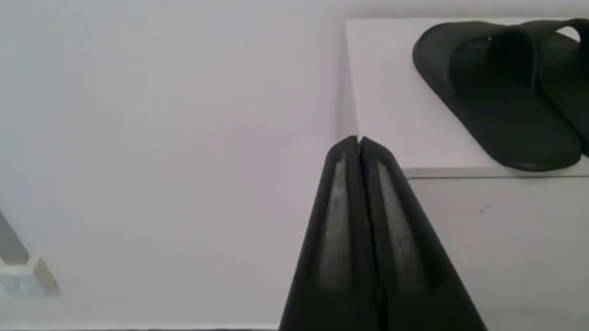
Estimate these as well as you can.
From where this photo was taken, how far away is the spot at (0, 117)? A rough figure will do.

22 in

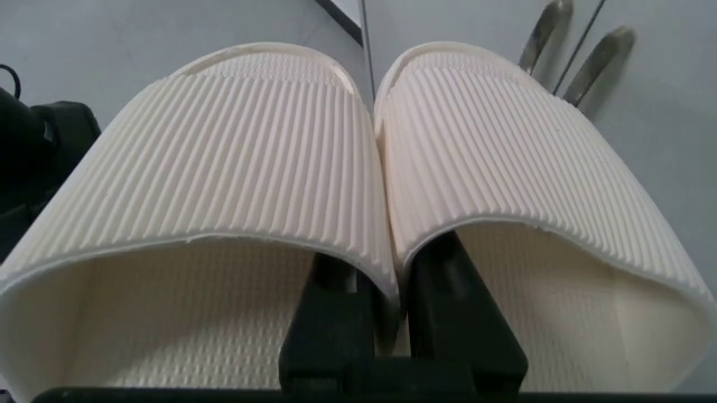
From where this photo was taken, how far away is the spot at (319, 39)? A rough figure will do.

40 in

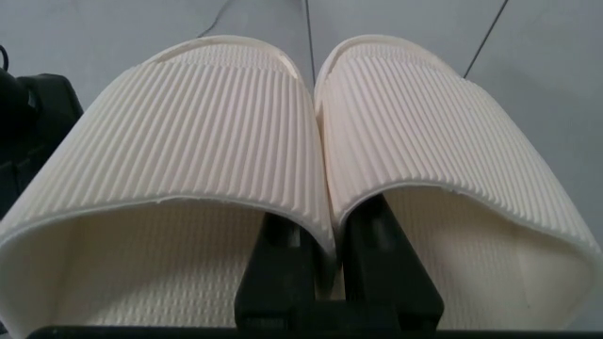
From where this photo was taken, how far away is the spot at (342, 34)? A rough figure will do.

26 in

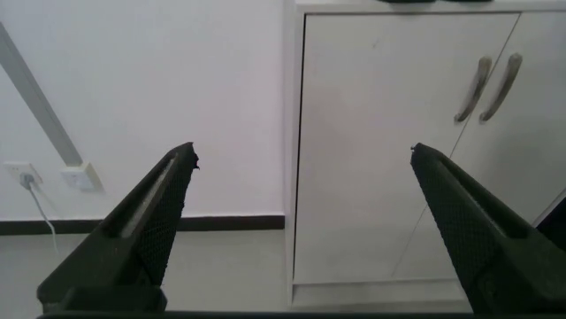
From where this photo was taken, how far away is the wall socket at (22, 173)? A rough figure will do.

26 in

